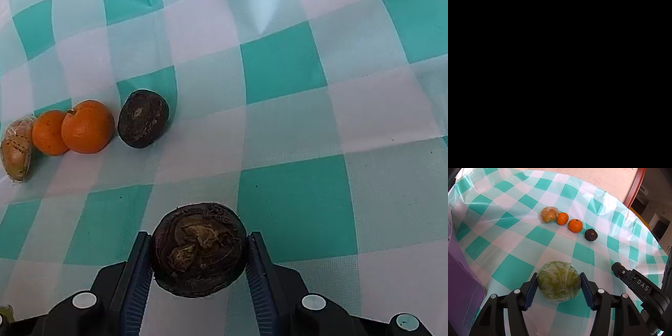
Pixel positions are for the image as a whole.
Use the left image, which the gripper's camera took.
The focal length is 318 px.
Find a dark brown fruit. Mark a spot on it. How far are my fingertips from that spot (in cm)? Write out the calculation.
Where the fingertips would meet: at (201, 252), depth ≈ 12.9 cm
Dark brown fruit: at (198, 256), depth ≈ 10.8 cm
Ahead = object depth − fingertip depth = 10.8 − 12.9 = -2.1 cm
Right of the fingertips ≈ -0.2 cm
Down from the fingertips ≈ -0.4 cm
Total distance = √(ahead² + right² + down²) = √((-2.1)² + (-0.2)² + (-0.4)²) = 2.1 cm
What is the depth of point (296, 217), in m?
0.143
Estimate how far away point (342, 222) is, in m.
0.130
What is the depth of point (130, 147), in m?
0.231
